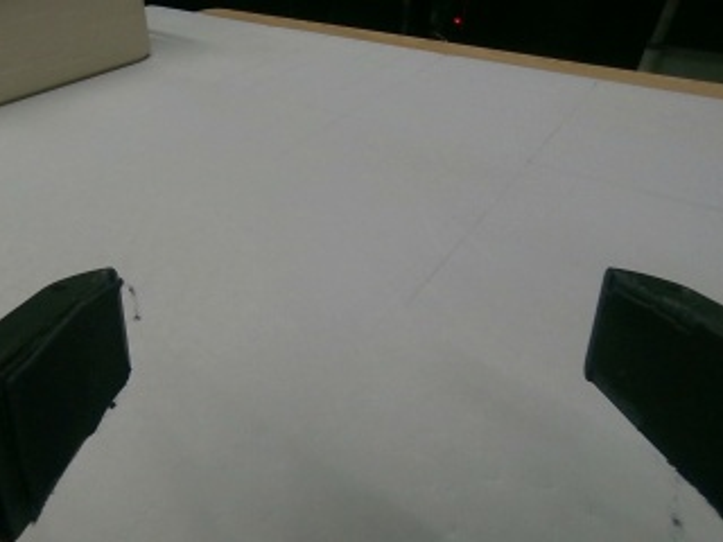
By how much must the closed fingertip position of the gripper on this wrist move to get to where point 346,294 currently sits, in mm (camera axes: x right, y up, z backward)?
(-4, -3, -78)

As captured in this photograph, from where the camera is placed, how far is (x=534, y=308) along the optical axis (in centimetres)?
18.8

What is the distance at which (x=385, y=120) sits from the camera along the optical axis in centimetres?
31.9

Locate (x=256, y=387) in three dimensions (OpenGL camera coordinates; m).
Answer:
(-0.034, -0.038, -0.156)

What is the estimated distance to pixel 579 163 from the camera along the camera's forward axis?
0.908ft

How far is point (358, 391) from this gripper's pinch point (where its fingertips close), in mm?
54

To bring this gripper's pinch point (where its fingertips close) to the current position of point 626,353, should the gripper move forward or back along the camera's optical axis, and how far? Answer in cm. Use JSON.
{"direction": "back", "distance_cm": 2.7}

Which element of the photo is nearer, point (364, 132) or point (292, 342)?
point (292, 342)

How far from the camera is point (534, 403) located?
0.512 ft

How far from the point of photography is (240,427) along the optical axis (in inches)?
5.69

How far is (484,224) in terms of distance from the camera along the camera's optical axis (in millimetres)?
230

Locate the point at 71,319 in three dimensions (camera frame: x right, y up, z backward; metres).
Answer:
(-0.043, -0.007, -0.069)

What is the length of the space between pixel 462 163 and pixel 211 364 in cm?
17.9

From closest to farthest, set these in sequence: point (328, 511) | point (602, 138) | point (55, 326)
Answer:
1. point (55, 326)
2. point (328, 511)
3. point (602, 138)

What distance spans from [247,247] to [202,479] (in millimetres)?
106

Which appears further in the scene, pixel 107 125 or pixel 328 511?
pixel 107 125

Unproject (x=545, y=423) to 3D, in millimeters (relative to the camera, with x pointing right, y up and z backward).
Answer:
(54, -45, -151)

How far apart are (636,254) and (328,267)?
129 mm

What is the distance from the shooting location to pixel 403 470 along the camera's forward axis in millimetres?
137

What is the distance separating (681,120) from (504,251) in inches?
7.62

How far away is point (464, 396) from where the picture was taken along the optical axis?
0.157 metres

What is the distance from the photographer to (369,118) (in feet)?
1.054

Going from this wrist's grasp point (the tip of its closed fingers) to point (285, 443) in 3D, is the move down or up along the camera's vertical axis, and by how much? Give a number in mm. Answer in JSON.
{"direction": "down", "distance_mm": 44}

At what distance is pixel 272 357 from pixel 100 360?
0.297ft

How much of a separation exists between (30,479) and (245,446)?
0.276ft

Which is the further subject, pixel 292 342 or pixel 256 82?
pixel 256 82

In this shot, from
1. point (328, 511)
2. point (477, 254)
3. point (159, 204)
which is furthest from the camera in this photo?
point (159, 204)
